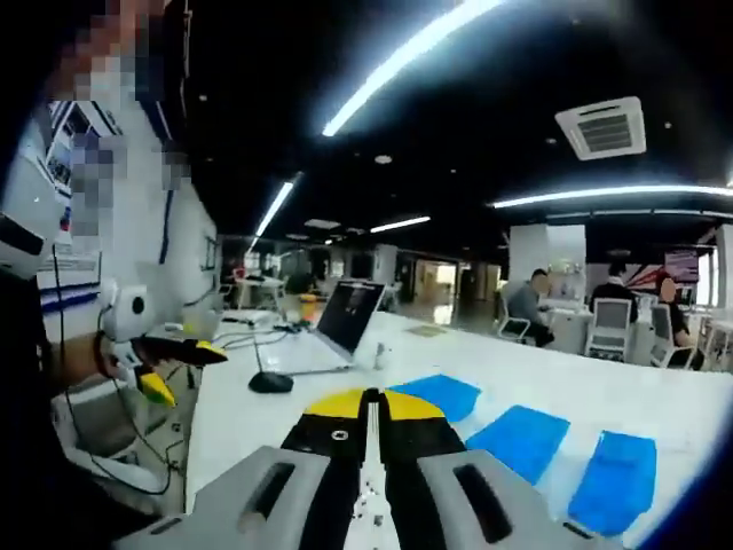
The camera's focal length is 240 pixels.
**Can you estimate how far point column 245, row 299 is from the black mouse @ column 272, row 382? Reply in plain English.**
The distance is about 17.1 ft.

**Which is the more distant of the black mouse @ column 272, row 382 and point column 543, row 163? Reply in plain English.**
point column 543, row 163

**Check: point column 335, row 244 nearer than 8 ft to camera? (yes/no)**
No.

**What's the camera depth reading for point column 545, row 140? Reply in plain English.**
Looks like 5.9 ft.

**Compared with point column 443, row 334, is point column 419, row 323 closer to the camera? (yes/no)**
No.

